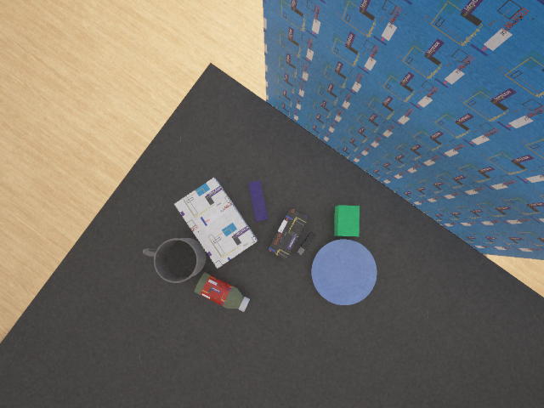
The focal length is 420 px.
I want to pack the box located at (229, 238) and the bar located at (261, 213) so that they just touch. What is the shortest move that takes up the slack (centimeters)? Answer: 2 centimetres
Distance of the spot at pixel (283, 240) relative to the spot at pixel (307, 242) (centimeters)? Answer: 6 centimetres
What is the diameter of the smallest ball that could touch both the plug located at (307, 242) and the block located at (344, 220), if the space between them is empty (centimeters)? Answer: 4 centimetres
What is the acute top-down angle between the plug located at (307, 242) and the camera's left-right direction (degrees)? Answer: 54°
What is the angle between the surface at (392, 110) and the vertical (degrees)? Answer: 0°
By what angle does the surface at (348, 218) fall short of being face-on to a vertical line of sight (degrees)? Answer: 0°
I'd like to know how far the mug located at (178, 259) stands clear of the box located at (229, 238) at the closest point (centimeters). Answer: 1 centimetre
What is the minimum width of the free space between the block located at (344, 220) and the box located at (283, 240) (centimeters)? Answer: 6 centimetres
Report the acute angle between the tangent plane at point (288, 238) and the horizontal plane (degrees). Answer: 0°
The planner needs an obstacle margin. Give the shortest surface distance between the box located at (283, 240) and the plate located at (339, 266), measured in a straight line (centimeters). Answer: 5 centimetres
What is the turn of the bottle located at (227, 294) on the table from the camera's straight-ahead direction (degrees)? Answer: 66°
